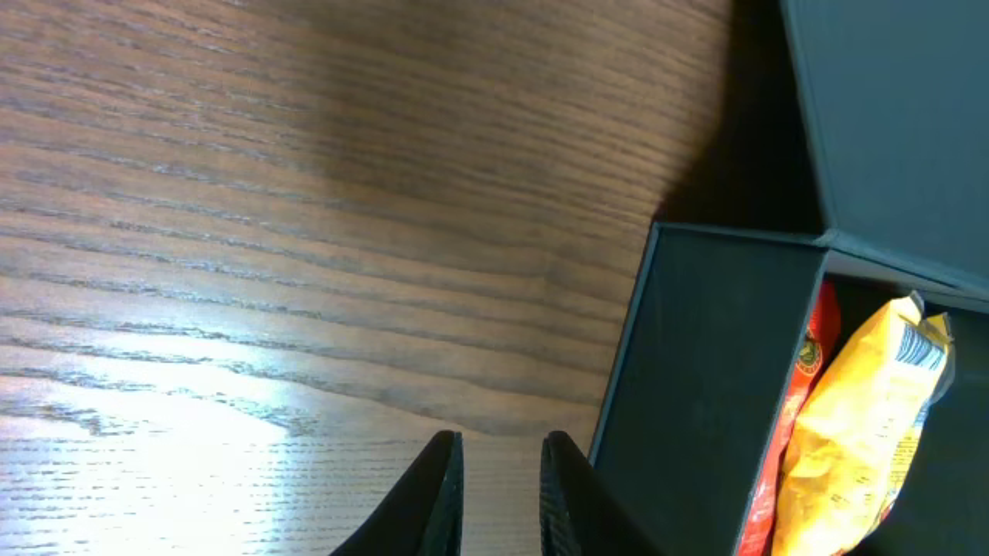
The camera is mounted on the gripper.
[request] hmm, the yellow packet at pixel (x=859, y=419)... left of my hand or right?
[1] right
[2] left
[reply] [1] right
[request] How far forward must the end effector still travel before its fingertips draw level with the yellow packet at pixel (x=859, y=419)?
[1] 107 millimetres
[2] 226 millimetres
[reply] [1] 107 millimetres
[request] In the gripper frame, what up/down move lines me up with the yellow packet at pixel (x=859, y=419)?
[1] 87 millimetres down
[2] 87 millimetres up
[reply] [1] 87 millimetres down
